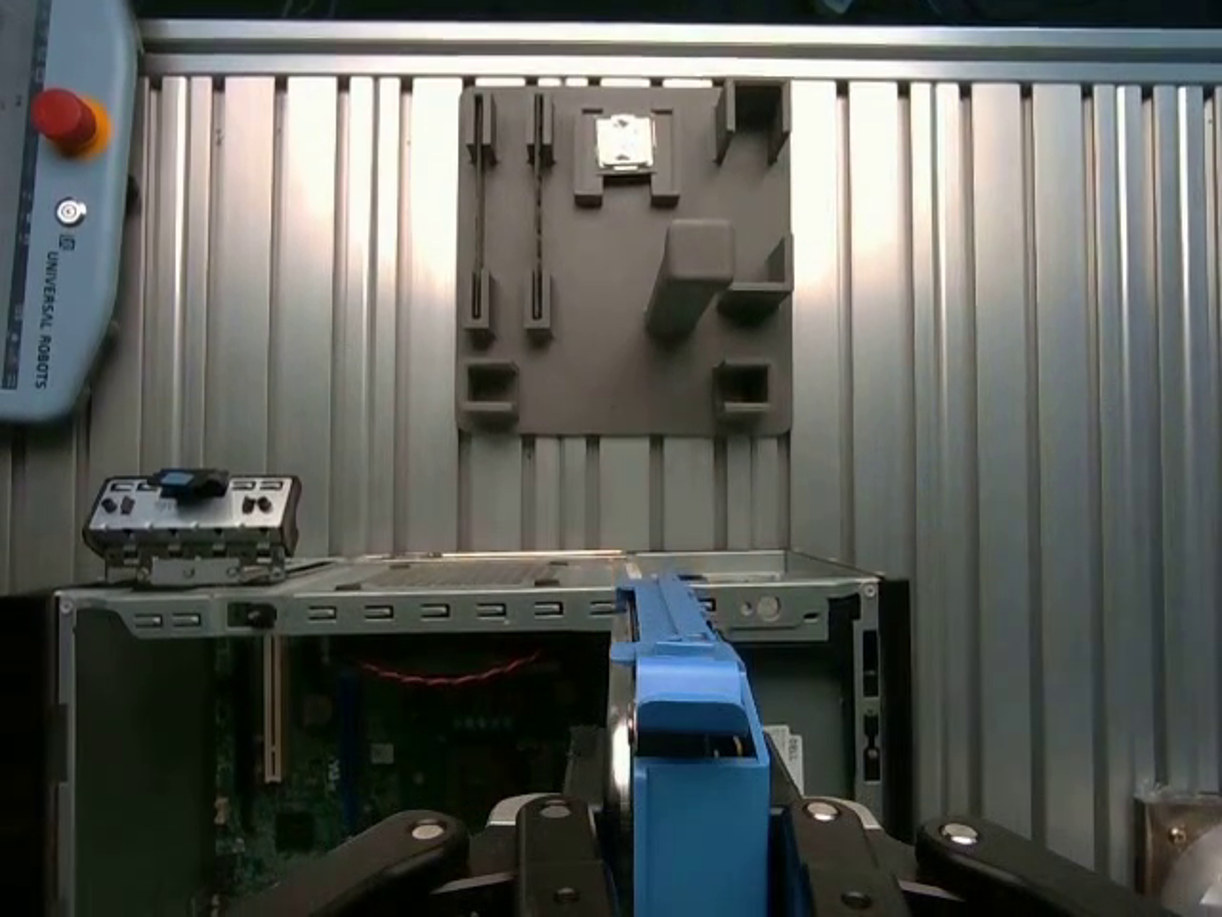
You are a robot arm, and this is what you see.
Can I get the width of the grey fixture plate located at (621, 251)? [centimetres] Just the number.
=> 20.3
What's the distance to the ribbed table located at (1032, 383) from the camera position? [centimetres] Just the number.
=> 47.7
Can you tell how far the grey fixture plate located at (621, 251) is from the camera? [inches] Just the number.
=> 18.4
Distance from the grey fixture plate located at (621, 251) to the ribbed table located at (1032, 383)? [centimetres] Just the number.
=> 27.4
